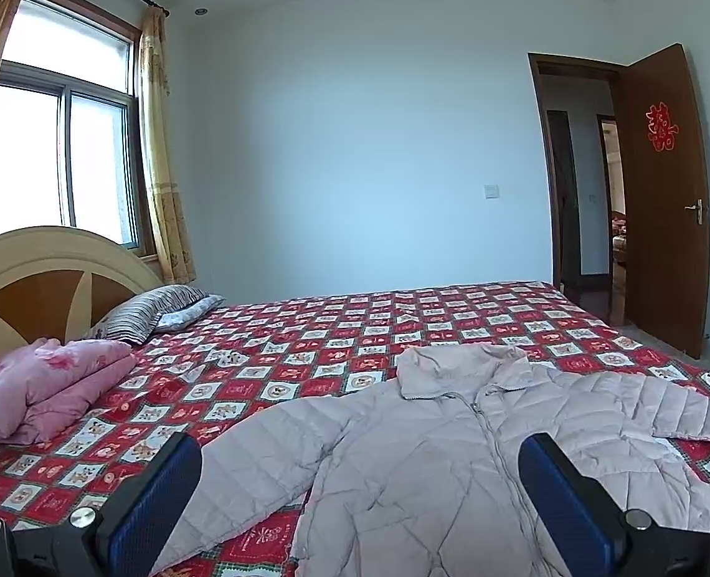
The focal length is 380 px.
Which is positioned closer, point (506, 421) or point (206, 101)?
point (506, 421)

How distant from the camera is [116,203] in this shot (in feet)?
6.128

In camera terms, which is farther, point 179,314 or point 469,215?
point 469,215

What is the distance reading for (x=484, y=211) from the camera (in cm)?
243.7

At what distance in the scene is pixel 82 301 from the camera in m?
1.336

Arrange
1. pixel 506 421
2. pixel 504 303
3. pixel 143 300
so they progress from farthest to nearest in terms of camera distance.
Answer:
pixel 143 300, pixel 504 303, pixel 506 421

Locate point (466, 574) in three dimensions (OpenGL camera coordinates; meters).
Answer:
(0.097, -0.245, -0.254)

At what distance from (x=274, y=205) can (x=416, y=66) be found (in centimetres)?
136.5

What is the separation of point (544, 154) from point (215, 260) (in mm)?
2428

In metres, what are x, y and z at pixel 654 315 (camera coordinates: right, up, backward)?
(2.195, -0.139, -2.186)

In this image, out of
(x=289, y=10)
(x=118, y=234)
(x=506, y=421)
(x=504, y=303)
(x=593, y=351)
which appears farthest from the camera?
(x=289, y=10)

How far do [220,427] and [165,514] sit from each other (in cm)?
65.1

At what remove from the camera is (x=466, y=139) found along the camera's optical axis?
2347 millimetres

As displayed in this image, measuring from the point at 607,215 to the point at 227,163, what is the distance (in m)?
4.016

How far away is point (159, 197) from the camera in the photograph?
1918 millimetres

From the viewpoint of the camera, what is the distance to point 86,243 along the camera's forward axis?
1387 millimetres

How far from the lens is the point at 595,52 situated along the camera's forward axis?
6.722 ft

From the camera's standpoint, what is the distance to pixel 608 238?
3.786 metres

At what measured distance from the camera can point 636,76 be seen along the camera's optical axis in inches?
72.96

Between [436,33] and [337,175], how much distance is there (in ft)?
4.137

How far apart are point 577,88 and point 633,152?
1.908m

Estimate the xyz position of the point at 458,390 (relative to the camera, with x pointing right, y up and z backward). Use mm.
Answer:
(190, -184, -666)
